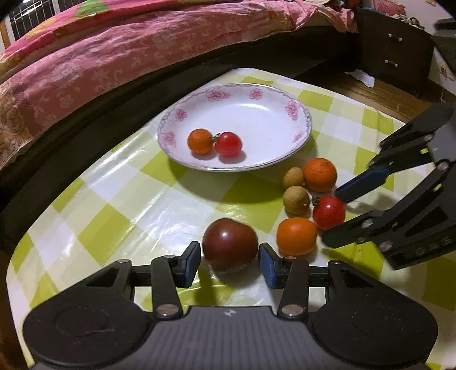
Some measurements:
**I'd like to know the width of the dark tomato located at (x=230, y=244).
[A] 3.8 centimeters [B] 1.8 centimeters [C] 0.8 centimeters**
[A]

